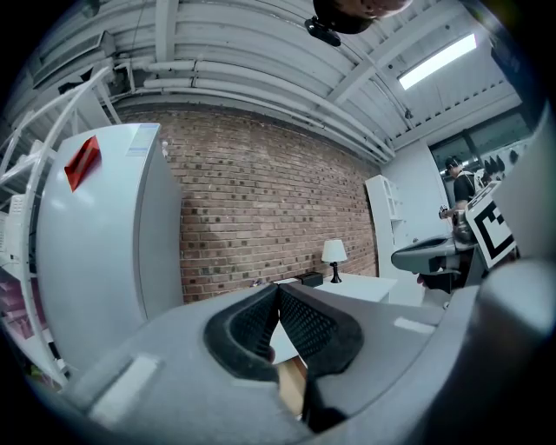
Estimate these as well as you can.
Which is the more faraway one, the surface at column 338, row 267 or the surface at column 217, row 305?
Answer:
the surface at column 338, row 267
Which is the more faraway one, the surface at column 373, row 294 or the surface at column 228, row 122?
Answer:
the surface at column 228, row 122
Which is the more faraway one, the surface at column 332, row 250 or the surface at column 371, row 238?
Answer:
the surface at column 371, row 238
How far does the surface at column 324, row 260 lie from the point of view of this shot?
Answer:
~105.3 centimeters
